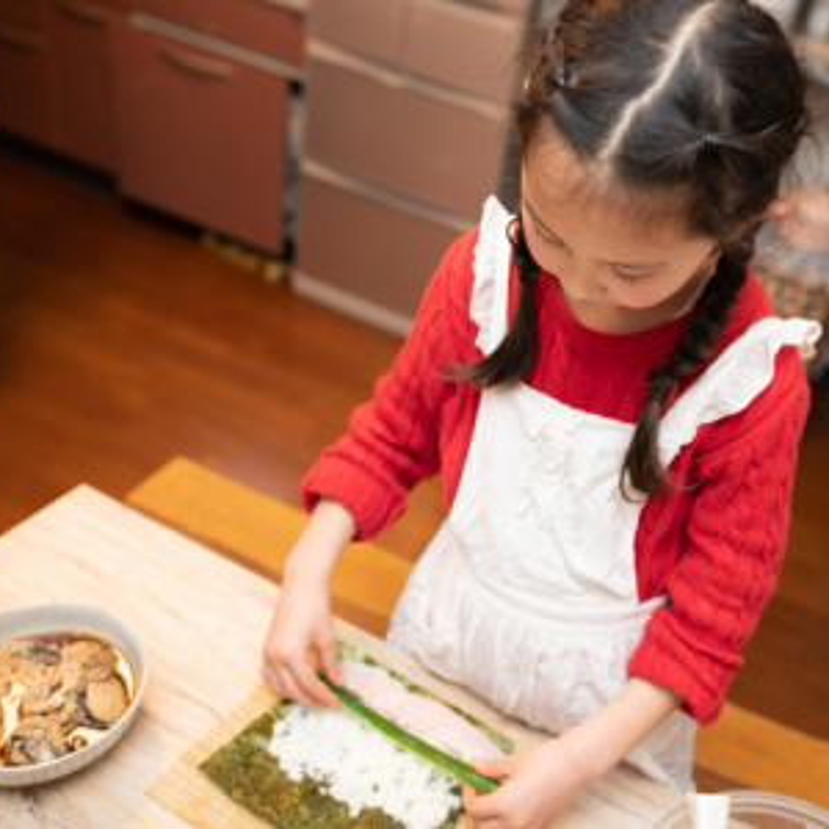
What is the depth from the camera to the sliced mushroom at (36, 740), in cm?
58.1
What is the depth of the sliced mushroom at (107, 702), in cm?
61.2
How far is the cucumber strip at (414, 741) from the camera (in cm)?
64.5
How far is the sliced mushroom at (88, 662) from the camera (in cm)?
62.9
